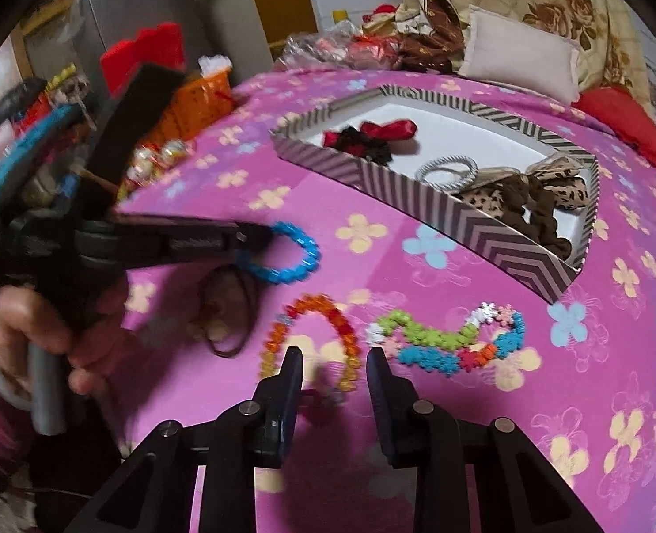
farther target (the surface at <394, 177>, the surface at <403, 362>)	surface at <394, 177>
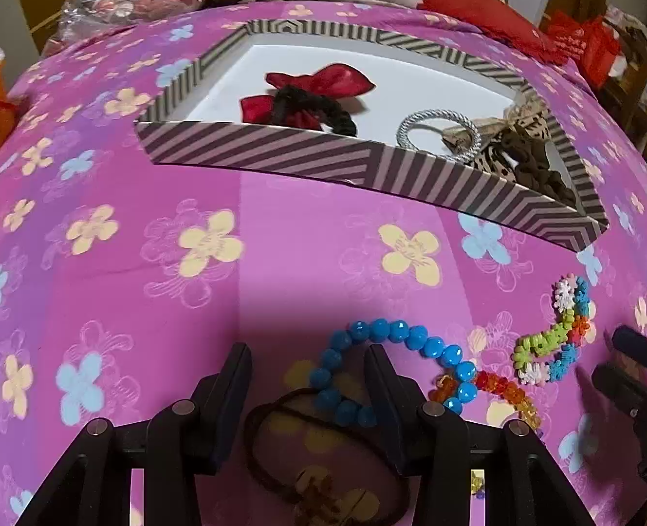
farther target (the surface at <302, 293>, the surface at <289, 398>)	surface at <302, 293>
